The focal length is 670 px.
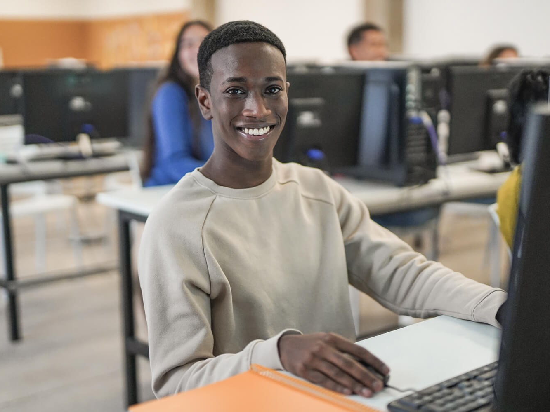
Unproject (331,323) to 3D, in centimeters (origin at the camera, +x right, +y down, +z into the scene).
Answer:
(11, 22, 127)

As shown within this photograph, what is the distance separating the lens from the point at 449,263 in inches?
161

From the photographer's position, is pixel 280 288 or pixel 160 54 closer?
pixel 280 288

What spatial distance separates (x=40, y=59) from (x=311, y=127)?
9624mm

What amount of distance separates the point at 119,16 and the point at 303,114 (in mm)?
9053

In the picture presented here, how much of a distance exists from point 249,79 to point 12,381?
2.04 meters

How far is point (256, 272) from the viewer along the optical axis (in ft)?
3.81

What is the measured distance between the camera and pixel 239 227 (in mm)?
1159

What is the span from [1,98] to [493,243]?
3130mm

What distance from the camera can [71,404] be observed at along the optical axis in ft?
8.14

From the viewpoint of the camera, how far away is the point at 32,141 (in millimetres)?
3346

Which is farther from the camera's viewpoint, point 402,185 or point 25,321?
point 25,321

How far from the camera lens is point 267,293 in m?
1.17

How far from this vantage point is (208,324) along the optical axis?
1055 mm

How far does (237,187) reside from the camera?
3.93 ft

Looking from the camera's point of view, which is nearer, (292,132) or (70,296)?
(292,132)

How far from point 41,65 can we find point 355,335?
10.9 meters

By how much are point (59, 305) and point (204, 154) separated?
147cm

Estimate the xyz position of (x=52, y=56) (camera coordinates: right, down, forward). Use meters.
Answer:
(-3.69, -2.48, 11.25)

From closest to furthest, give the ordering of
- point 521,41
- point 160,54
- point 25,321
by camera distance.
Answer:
point 25,321 → point 521,41 → point 160,54

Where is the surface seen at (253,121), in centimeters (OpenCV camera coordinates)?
(-4, -15, 117)

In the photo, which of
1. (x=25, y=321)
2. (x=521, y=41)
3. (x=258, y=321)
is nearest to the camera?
(x=258, y=321)

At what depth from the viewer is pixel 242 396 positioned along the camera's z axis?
841 mm
